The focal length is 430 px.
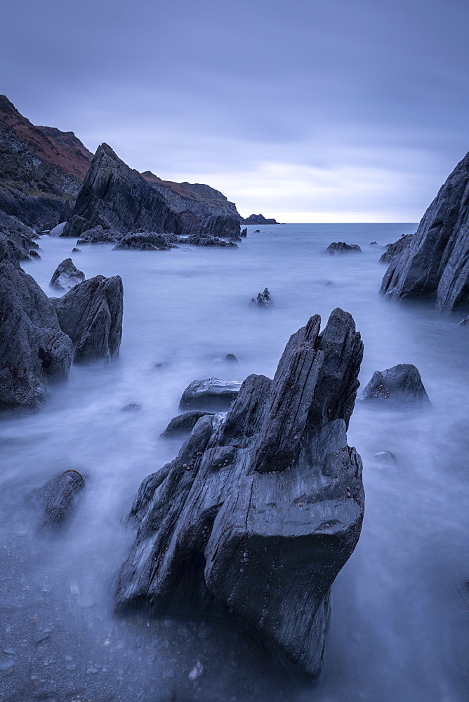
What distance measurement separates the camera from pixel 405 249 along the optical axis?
68.1 feet

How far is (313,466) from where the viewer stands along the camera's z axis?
404 cm

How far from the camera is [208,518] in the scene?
387 centimetres

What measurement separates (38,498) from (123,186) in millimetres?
63729

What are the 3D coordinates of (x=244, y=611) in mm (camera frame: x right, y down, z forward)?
(81, 2069, 3436)

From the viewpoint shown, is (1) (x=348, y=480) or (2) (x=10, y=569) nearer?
(1) (x=348, y=480)

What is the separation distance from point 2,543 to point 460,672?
466 cm

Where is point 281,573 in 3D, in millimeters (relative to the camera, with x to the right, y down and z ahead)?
(367, 1719, 3350)

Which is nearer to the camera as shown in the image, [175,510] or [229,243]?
[175,510]

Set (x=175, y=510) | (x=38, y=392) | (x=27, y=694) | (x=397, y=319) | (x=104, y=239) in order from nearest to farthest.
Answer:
(x=27, y=694), (x=175, y=510), (x=38, y=392), (x=397, y=319), (x=104, y=239)

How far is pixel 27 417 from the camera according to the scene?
8055 mm

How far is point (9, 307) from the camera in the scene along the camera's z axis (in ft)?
27.2

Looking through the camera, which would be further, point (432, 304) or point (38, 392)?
point (432, 304)

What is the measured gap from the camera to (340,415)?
17.1 feet

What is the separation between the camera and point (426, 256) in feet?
58.7

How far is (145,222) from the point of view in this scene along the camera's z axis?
66.7 m

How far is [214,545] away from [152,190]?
7184 centimetres

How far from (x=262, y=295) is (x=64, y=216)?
53942 mm

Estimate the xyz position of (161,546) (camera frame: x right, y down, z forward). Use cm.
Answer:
(-70, 187, 415)

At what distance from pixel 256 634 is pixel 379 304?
18316 millimetres

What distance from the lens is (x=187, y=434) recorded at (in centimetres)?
748

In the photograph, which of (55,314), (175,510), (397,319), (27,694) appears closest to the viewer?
(27,694)

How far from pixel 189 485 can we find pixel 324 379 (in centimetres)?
188
